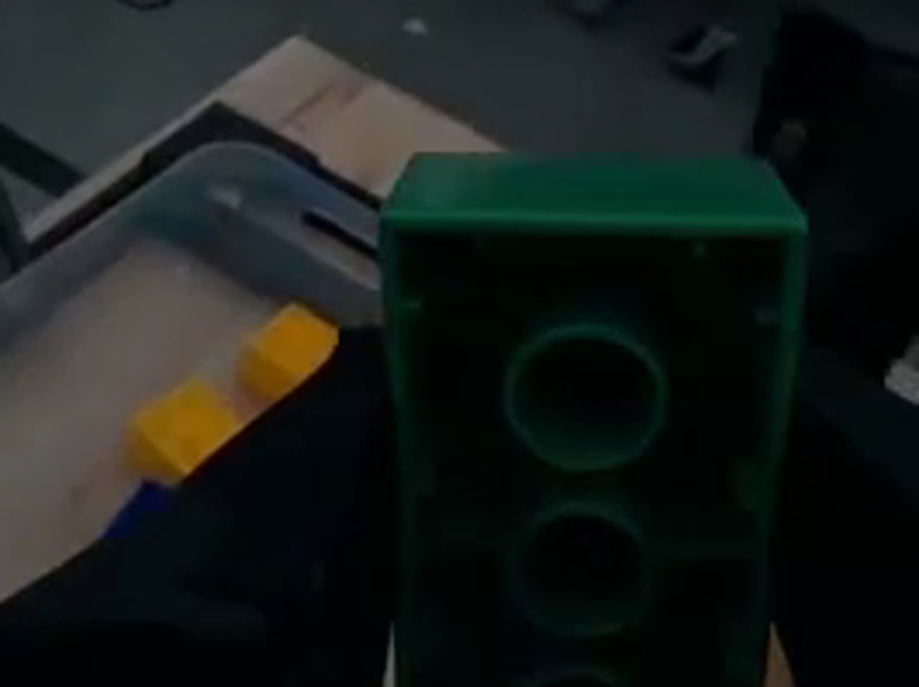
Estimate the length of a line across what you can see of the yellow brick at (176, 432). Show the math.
True span ~ 3.8 cm
Endpoints: (134, 469), (218, 397)
Span in the image = sqrt((218 - 134)**2 + (469 - 397)**2) = 111 px
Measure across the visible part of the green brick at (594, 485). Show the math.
True span ~ 2.9 cm
Endpoints: (402, 485), (772, 485)
Span in the image = 772 - 402 = 370 px
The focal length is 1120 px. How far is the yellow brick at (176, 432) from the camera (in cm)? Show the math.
Distance from the camera = focal length * true span / span in the image = 1120 * 3.8 / 111 = 38.3 cm
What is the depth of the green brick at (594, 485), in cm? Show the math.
Distance from the camera = focal length * true span / span in the image = 1120 * 2.9 / 370 = 8.8 cm
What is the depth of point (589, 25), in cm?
254.9
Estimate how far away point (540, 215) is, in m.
0.084
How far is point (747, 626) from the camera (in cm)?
9.2
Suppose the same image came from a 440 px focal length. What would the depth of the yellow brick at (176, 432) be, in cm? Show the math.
Distance from the camera = focal length * true span / span in the image = 440 * 3.8 / 111 = 15.1 cm
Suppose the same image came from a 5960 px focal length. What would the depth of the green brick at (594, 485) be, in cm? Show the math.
Distance from the camera = focal length * true span / span in the image = 5960 * 2.9 / 370 = 46.7 cm
